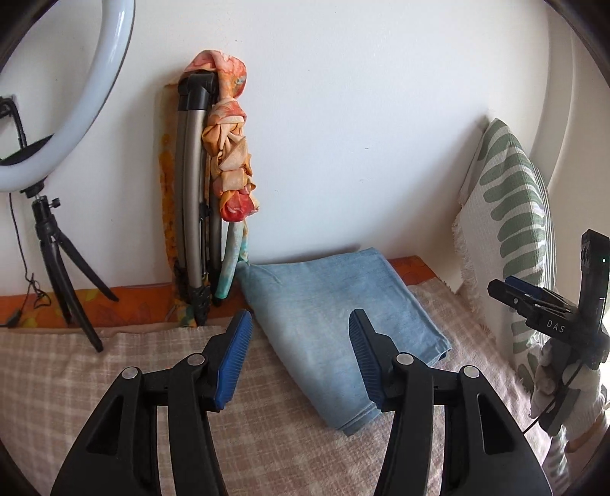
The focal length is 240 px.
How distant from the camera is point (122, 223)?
229mm

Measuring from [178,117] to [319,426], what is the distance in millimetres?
336

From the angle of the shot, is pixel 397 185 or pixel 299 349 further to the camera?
pixel 397 185

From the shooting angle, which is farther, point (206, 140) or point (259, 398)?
point (259, 398)

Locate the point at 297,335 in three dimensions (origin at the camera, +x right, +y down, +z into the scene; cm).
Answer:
(-0.5, 9.2, 25.4)

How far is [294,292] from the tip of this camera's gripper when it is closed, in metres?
0.18

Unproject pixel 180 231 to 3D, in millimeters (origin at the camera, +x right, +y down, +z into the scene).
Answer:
(-129, -24, 225)

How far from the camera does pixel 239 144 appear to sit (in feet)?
0.59

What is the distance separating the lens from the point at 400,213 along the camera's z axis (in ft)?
1.34

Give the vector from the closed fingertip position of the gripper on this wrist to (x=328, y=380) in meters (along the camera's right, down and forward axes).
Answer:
(0.027, 0.094, 0.083)

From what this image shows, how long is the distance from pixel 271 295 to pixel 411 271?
1.085ft

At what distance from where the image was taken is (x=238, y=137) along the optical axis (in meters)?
0.18

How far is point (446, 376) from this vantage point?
6.4 cm

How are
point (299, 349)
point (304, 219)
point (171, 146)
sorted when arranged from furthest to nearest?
point (304, 219) → point (299, 349) → point (171, 146)

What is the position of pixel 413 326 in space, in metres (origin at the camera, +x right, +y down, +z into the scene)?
(0.159, 0.104, 0.299)

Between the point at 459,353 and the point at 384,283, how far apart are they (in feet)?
0.62

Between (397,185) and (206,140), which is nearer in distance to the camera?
(206,140)

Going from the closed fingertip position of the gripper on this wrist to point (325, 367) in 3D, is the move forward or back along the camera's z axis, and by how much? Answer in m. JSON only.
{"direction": "forward", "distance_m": 0.096}

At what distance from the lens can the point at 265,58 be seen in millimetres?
175

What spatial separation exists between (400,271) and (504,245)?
252 millimetres

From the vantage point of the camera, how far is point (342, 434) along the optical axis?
19.8 cm

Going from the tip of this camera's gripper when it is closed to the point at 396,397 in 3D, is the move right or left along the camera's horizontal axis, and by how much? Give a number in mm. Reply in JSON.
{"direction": "right", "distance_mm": 30}

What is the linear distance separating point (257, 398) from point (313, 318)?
4.65 inches

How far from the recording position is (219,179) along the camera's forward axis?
0.20 metres

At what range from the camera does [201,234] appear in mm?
227

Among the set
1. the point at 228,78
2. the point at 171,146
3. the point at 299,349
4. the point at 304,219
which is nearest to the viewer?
the point at 228,78

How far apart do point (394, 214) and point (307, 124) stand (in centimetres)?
23.8
